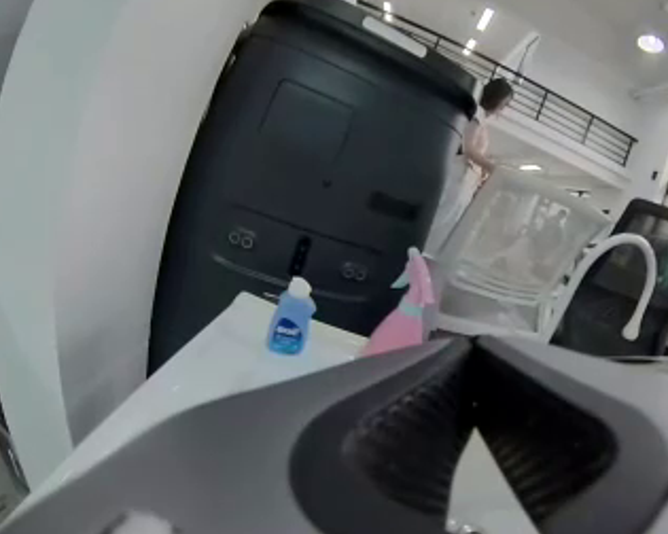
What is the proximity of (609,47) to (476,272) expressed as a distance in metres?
6.67

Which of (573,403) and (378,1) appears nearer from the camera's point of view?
(573,403)

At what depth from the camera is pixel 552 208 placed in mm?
690

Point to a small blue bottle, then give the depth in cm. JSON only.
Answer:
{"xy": [291, 318], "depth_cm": 46.9}

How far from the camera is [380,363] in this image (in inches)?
3.88

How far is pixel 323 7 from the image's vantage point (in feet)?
1.47

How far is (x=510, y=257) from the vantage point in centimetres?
81.0

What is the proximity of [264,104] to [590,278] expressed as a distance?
103.3 centimetres

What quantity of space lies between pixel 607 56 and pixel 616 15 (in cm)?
84.4

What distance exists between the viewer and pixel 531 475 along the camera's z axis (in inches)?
3.18

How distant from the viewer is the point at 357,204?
0.64 m

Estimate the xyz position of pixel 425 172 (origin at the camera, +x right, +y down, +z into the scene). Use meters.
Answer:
(0.185, -0.197, 0.637)

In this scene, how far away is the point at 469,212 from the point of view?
2.471 ft

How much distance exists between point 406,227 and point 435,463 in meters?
0.61

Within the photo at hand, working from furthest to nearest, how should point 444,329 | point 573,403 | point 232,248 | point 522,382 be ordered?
1. point 444,329
2. point 232,248
3. point 522,382
4. point 573,403

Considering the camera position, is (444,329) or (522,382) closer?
(522,382)

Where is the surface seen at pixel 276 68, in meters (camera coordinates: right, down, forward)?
(-0.129, -0.354, 0.546)

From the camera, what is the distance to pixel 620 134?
4.38 m
